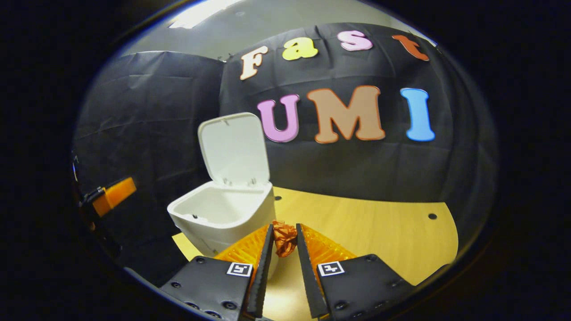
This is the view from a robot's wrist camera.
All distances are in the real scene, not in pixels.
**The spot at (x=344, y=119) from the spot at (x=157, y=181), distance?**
Around 1318mm.

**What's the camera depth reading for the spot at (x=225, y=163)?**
About 331mm.

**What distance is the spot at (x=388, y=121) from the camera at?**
About 487mm from the camera.

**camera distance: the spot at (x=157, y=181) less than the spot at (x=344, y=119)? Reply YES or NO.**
NO

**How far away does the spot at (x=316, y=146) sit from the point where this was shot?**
734mm.

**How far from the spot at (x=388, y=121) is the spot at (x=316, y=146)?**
Approximately 401mm.

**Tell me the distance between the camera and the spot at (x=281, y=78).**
Somewhere near 693mm.

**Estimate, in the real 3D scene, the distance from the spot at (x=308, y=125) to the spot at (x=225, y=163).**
Around 541mm.

